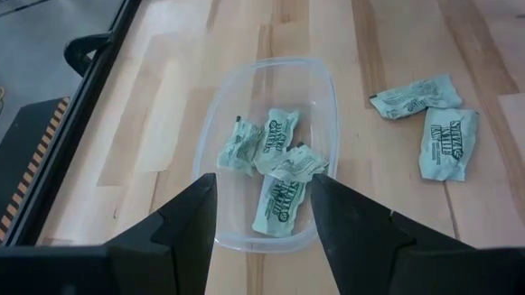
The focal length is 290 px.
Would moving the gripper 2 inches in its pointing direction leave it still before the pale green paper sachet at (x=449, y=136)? Yes.
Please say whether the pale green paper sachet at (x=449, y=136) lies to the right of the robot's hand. Yes.
